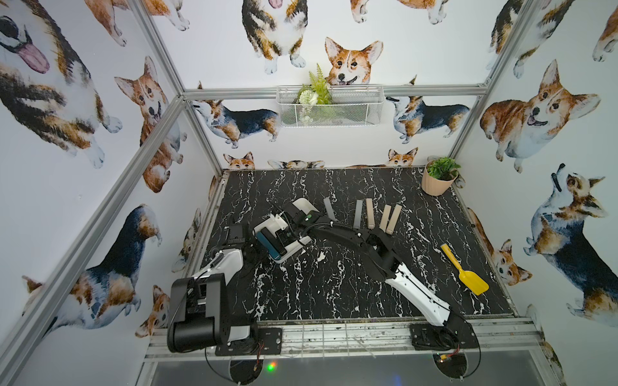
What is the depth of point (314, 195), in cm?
114.0
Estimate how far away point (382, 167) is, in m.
1.283
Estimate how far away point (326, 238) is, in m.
0.705
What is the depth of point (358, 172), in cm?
123.6
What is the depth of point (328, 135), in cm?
113.1
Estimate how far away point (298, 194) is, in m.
1.143
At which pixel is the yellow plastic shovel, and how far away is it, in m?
(468, 277), 0.881 m
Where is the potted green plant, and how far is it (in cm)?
(439, 174), 103.2 cm
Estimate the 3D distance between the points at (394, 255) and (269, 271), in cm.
47.5
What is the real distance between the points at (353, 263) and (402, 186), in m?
0.477
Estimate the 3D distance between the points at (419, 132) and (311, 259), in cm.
76.3
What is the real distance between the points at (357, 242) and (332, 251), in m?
0.324
